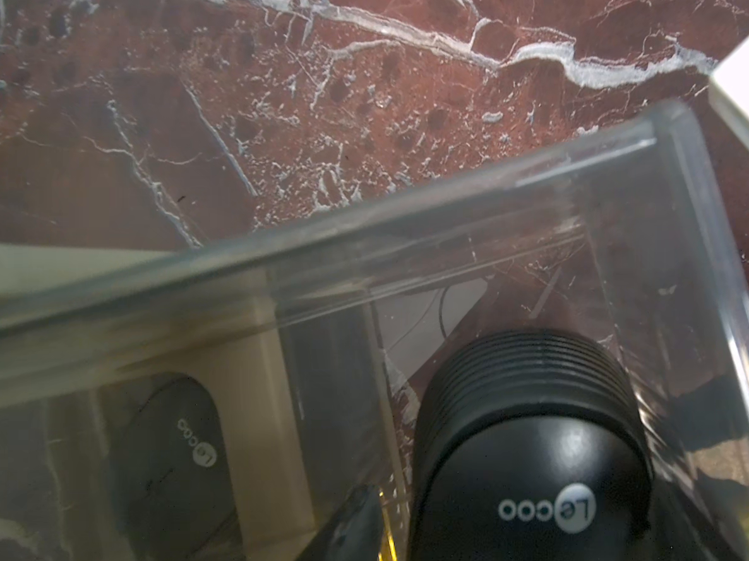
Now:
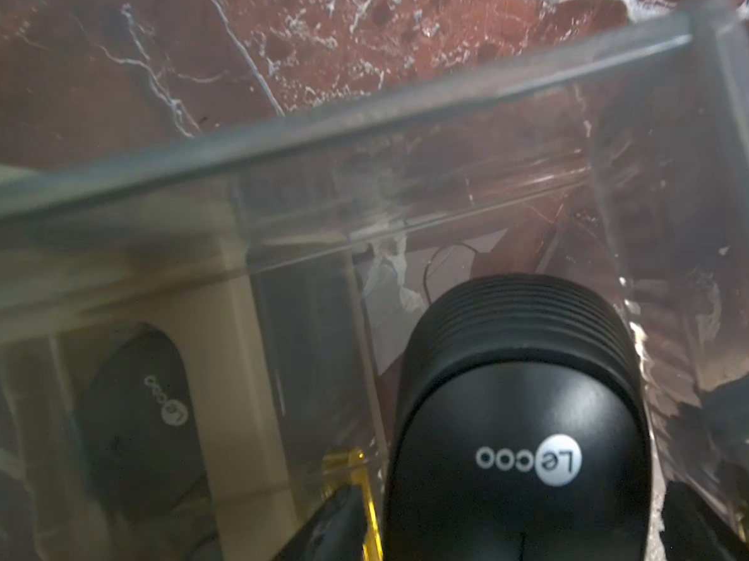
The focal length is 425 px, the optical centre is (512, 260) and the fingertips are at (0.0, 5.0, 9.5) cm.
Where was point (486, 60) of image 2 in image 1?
[436, 127]
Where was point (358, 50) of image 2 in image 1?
[318, 125]
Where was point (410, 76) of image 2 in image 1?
[366, 145]
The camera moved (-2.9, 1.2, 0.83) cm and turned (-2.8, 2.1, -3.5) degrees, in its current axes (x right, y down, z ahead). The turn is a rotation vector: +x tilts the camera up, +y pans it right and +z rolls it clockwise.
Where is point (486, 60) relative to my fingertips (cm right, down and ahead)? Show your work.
Match in image 1: (436, 127)
Lens distortion: small
With the camera's turn undone = (436, 127) rotated by (2.8, -2.1, 3.5) degrees = (428, 98)
Disparity in x = 428 - 486 = -58 px
Pixels from centre = 428 - 512 = -84 px
Depth = (focal length × move right - pixels from centre × move ahead) / disparity = (425 × (-2.9) - (-84) × 0.83) / (-58) = (-1232.5 - (-69.72)) / (-58) = -1162.78 / (-58) = 20.0 cm
Right of the camera ≈ -1.2 cm
Down from the camera ≈ -8.8 cm
From the fingertips = (right, down, depth) - fingertips = (-1.2, -8.8, 20.0) - (0.0, 5.0, 9.5) = (-1.2, -13.8, 10.5) cm
Between the fingers? no
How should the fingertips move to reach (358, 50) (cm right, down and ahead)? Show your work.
Match in image 1: (318, 125)
Lens distortion: small
With the camera's turn undone = (318, 125) rotated by (2.8, -2.1, 3.5) degrees = (305, 87)
Disparity in x = 305 - 358 = -53 px
Pixels from centre = 305 - 512 = -207 px
Depth = (focal length × move right - pixels from centre × move ahead) / disparity = (425 × (-2.9) - (-207) × 0.83) / (-53) = (-1232.5 - (-171.81)) / (-53) = -1060.69 / (-53) = 20.0 cm
Right of the camera ≈ -7.3 cm
Down from the camera ≈ -9.3 cm
From the fingertips = (right, down, depth) - fingertips = (-7.3, -9.3, 20.0) - (0.0, 5.0, 9.5) = (-7.3, -14.3, 10.5) cm
Between the fingers? no
